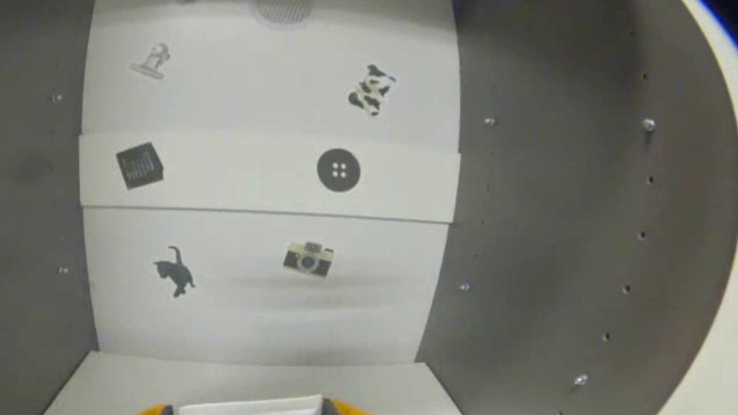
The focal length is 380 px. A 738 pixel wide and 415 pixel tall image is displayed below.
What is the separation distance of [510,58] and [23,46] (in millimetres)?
355

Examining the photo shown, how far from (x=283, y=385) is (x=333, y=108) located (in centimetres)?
28.0

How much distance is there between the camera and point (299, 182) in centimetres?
32.4

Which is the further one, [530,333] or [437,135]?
[437,135]

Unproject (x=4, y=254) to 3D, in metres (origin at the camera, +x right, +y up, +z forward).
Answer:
(-0.213, -0.024, 0.147)

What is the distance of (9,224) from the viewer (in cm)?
15.6

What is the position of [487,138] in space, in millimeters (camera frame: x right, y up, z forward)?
(106, 69, 317)

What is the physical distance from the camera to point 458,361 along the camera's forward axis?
30.8cm

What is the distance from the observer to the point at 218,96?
29.7cm

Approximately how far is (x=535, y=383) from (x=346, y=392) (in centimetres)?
16.3

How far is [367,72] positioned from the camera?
1.095ft

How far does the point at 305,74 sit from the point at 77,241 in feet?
0.865

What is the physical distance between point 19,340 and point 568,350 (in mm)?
347

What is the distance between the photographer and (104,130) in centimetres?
26.7

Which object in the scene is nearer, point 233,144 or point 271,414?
point 271,414

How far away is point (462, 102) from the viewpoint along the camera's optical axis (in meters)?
0.357

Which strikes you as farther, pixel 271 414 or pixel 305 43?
pixel 305 43

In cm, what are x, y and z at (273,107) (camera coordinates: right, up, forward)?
(-7.6, 10.1, 31.2)

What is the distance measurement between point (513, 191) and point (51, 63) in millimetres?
367

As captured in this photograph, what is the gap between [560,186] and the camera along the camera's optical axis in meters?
0.229

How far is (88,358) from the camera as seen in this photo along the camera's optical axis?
0.240 meters

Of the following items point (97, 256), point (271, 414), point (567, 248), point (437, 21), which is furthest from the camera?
point (437, 21)

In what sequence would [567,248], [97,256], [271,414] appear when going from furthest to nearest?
[97,256] > [567,248] > [271,414]
